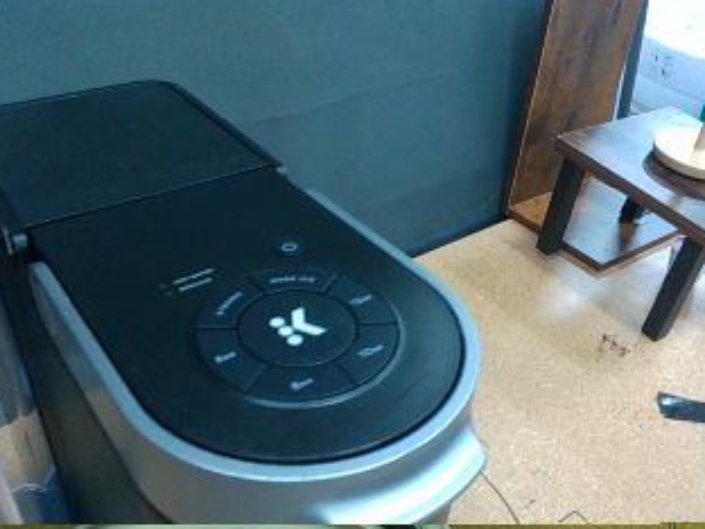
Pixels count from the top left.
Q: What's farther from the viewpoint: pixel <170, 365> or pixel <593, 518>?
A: pixel <593, 518>
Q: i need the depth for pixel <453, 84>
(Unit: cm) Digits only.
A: 77.0
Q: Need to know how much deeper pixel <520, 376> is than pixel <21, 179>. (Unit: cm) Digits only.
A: 35.5
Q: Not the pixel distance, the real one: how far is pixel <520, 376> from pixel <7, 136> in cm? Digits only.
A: 48.5
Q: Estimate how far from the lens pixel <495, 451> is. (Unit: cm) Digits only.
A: 57.9
